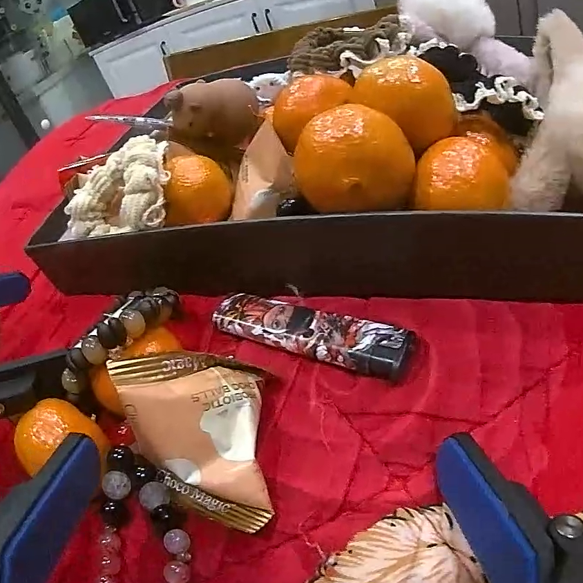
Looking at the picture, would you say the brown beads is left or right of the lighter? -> left
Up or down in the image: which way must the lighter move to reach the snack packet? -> down
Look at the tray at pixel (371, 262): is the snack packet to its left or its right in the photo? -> left
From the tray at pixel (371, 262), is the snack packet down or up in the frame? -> down
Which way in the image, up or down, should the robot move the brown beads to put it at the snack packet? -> down
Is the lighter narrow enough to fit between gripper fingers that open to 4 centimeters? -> yes
